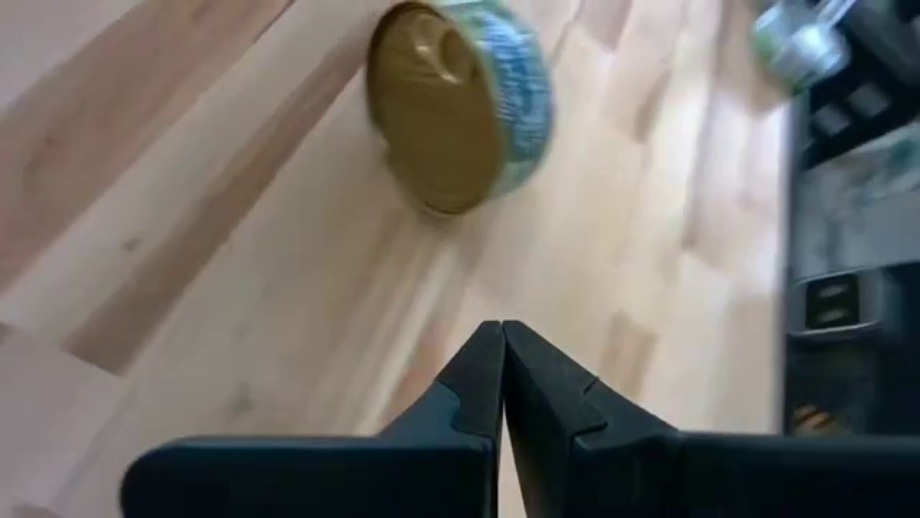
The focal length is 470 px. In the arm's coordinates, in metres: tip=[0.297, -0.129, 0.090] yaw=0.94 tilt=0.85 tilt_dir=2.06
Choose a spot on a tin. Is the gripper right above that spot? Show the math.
Tin: pixel (460, 107)
Spot straight below the gripper: (380, 391)
Error right in the picture ≈ 0.002 m
Error up in the picture ≈ 0.093 m
Picture right, in the arm's axes = (cos(yaw), sin(yaw)) = (cos(0.94), sin(0.94)) = (0.590, 0.808)
Picture up, in the arm's axes = (-sin(yaw), cos(yaw)) = (-0.808, 0.590)
Move = error right × picture right + error up × picture up = 0.002 × (0.590, 0.808) + 0.093 × (-0.808, 0.590) = (-0.074, 0.056) m
Target = tip + move = (0.297, -0.129) + (-0.074, 0.056) = (0.223, -0.073) m
Distance to move = √((-0.074)² + 0.056²) = 0.093 m
Lined up (within 0.02 m)? 0.093 ≥ 0.02, so no
